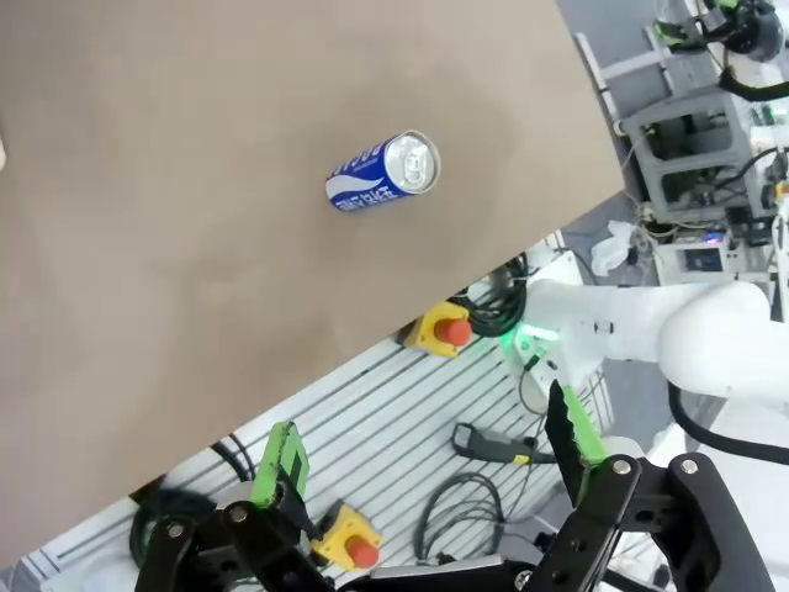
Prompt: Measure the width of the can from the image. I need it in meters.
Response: 0.047 meters.

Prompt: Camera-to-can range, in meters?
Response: 0.342 meters.

